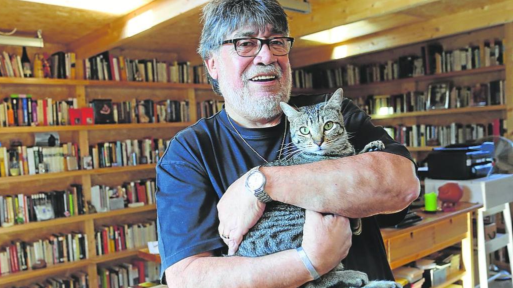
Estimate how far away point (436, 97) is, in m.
5.320
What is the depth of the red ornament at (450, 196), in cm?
326.4
